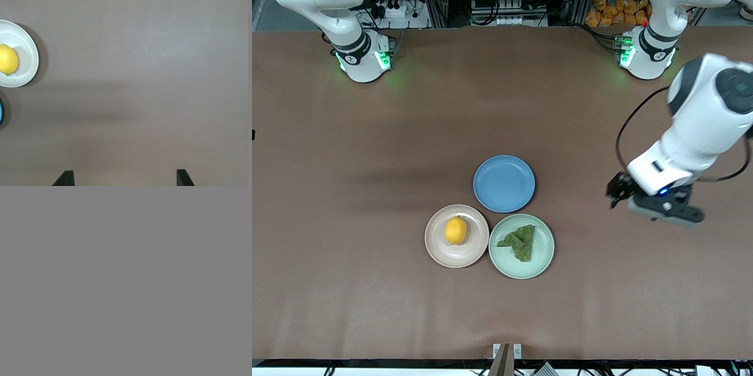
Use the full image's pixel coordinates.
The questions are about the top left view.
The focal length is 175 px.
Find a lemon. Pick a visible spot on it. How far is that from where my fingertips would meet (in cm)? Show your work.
Where the fingertips would meet: pixel (126, 172), depth ≈ 16.4 cm
Lemon: pixel (4, 59), depth ≈ 49.3 cm
Ahead = object depth - fingertip depth = 49.3 - 16.4 = 32.9 cm
Right of the fingertips ≈ -36.9 cm
Down from the fingertips ≈ -20.2 cm
Distance = √(ahead² + right² + down²) = √(32.9² + (-36.9)² + (-20.2)²) = 53.4 cm
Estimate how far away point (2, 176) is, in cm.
64.9
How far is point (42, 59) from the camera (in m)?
0.550
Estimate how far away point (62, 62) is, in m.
0.553
